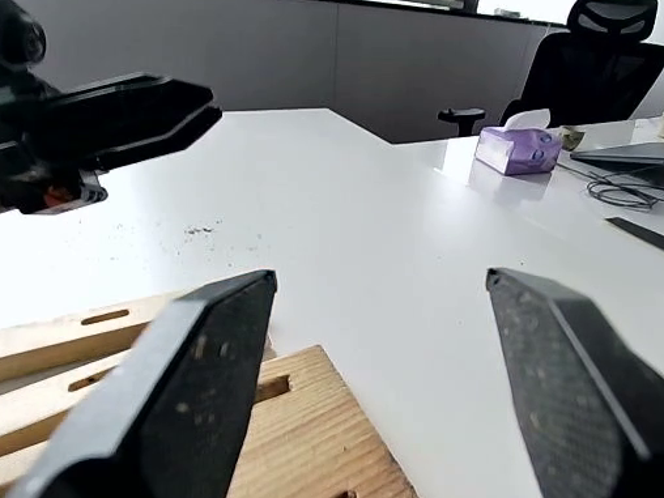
### Was the camera aimed too far left to have the black strip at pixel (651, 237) centred?
[A] yes
[B] no
A

### If you read the photo like a line of Hebrew text, does the black strip come after or before the middle?
[A] before
[B] after
A

